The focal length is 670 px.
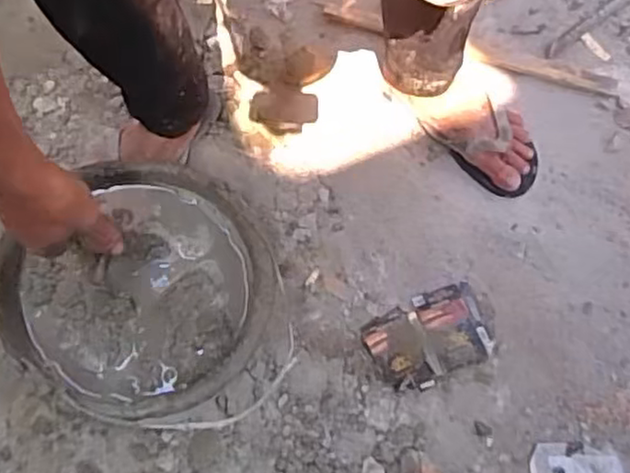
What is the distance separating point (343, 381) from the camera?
0.839 metres

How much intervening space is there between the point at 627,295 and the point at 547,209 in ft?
0.489

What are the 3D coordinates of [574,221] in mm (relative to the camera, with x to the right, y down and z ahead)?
(347, -20, 904)

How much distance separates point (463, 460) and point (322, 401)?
181mm

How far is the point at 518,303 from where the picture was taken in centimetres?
86.8

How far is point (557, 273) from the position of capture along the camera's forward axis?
0.879 meters

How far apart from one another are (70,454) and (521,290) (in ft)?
1.903

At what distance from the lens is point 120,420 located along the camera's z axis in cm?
59.5

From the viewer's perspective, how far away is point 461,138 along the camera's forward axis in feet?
2.979

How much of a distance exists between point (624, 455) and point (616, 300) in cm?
19.1

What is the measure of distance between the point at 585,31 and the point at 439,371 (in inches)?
21.85

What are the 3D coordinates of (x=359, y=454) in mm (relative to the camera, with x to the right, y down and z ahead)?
(53, 259, 805)

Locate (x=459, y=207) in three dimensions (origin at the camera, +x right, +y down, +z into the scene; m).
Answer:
(0.197, -0.040, 0.920)

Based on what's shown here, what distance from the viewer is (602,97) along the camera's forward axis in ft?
3.114

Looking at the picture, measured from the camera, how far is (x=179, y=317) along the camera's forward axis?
2.229ft

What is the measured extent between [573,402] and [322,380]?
308mm

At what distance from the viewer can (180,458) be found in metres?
0.766

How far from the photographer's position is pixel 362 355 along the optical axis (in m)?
0.855
